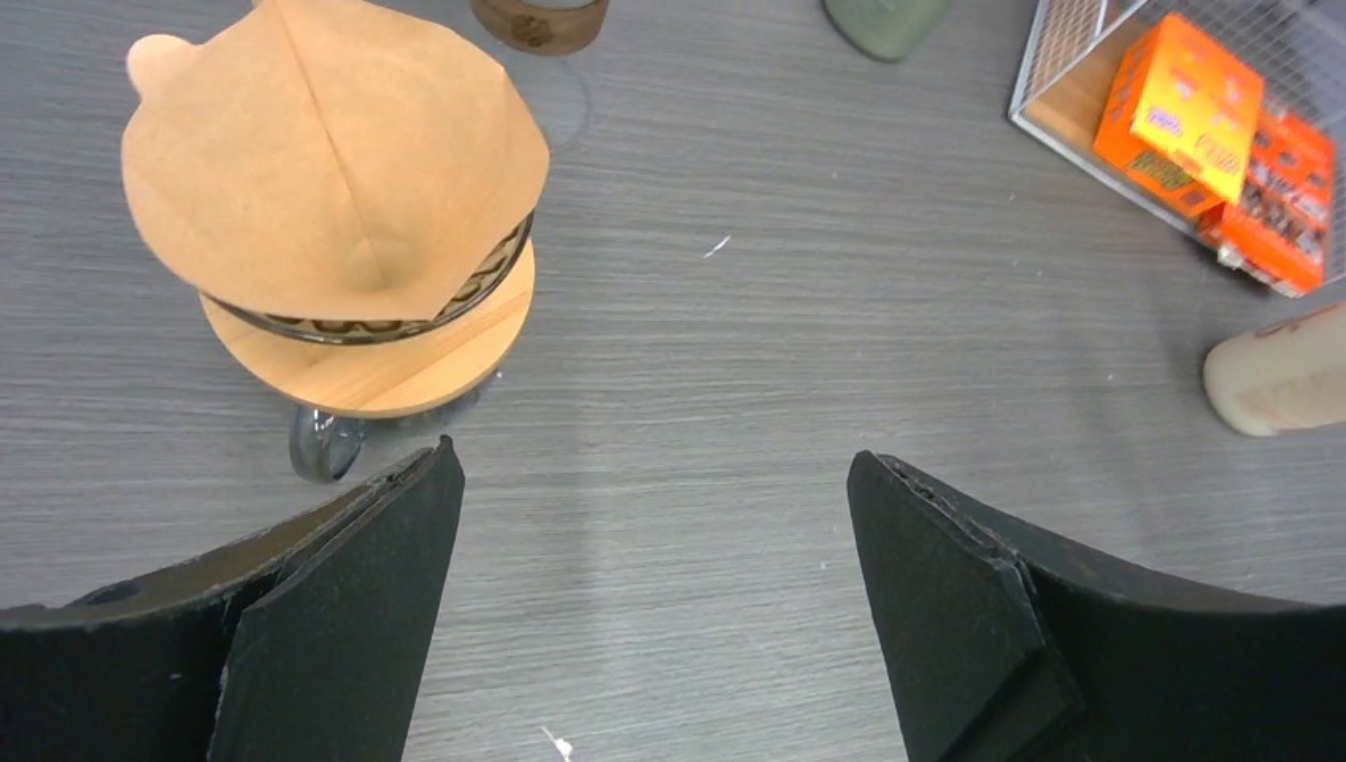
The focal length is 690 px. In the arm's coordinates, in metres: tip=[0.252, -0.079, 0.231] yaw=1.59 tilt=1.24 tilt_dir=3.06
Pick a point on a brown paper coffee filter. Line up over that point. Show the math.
Brown paper coffee filter: pixel (334, 146)
Going straight down, the gripper lands at: (540, 565)
Error right in the picture ≈ -0.090 m
Error up in the picture ≈ 0.110 m
Picture right, in the arm's axes = (cos(yaw), sin(yaw)) = (cos(1.59), sin(1.59)) = (-0.019, 1.000)
Picture up, in the arm's axes = (-sin(yaw), cos(yaw)) = (-1.000, -0.019)
Move = error right × picture right + error up × picture up = -0.090 × (-0.019, 1.000) + 0.110 × (-1.000, -0.019) = (-0.108, -0.092) m
Goal = tip + move = (0.252, -0.079) + (-0.108, -0.092) = (0.144, -0.171) m
Distance to move = √((-0.108)² + (-0.092)²) = 0.142 m
Lined up before moving (within 0.02 m)? 0.142 ≥ 0.02, so no
